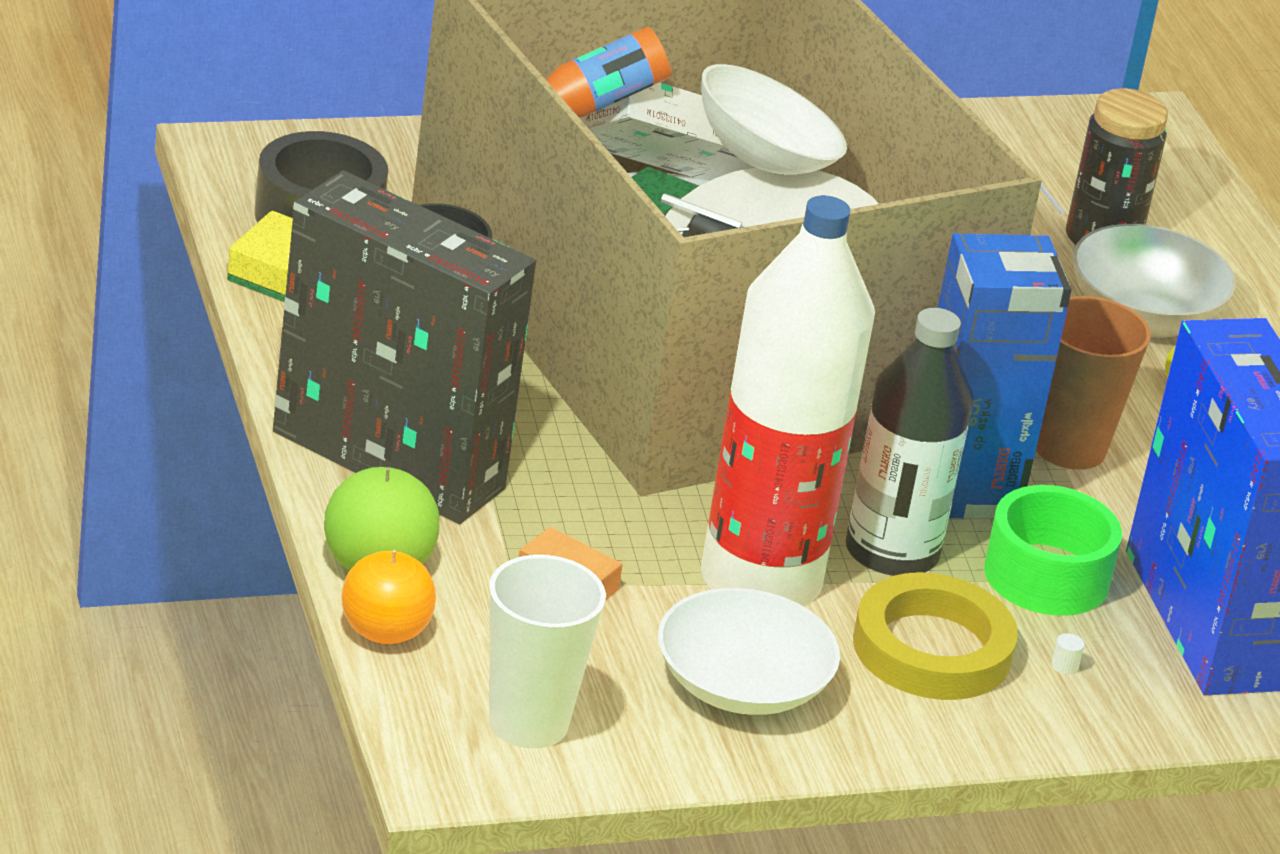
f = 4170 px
Can you tell how far the jar at x=1118, y=162 is from the camera?
(A) 6.60 m
(B) 0.84 m
(C) 1.67 m
(D) 3.32 m
D
Can you tell how far the box at x=1217, y=505 is from the camera?
(A) 2.89 m
(B) 6.02 m
A
Can you tell how far the bottle at x=791, y=414 is from the camera?
(A) 2.84 m
(B) 1.80 m
A
Can you tell how far the spot at x=398, y=121 is from the camera?
(A) 3.42 m
(B) 9.11 m
(C) 5.58 m
(D) 2.09 m
A
Can you tell how far the spot at x=778, y=550 is from the camera?
(A) 7.71 m
(B) 4.74 m
(C) 2.91 m
(D) 12.57 m
C
Can you tell how far the spot at x=500, y=703 is from the camera?
(A) 2.77 m
(B) 1.62 m
A
For the spot at x=1094, y=259 and the spot at x=821, y=705, how much farther from the camera is the first?
(A) 0.27 m
(B) 0.47 m
B
what is distance of the spot at x=1109, y=120 to the camera
(A) 3.31 m
(B) 6.35 m
(C) 1.73 m
A
